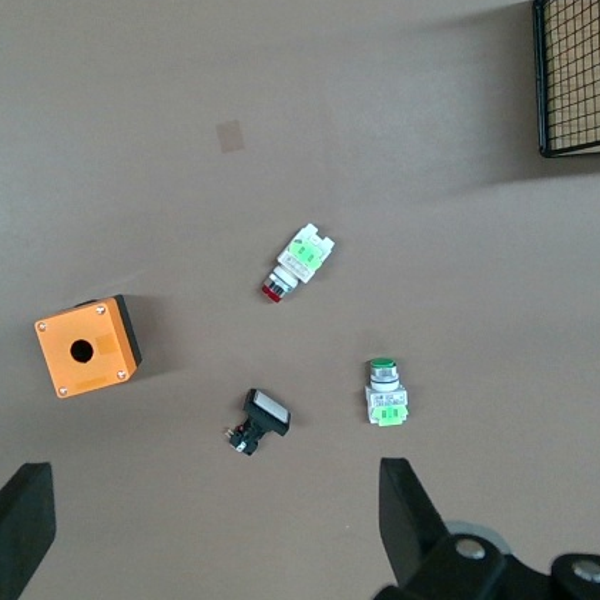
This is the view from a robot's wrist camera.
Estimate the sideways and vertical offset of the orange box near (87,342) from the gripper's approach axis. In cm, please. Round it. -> 15 cm to the left, 4 cm down.
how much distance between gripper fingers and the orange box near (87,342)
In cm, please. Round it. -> Roughly 38 cm.
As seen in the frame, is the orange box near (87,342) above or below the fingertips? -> Above.
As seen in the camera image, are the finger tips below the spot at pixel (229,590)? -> No.
